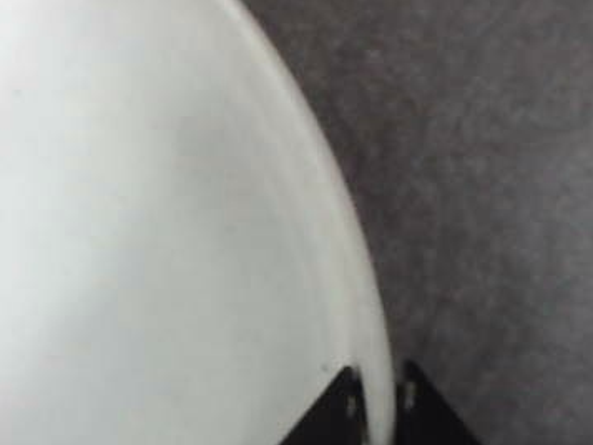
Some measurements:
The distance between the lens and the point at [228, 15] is 13.4 centimetres.
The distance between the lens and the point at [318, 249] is 13.2 centimetres.
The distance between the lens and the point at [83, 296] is 16.3 centimetres.
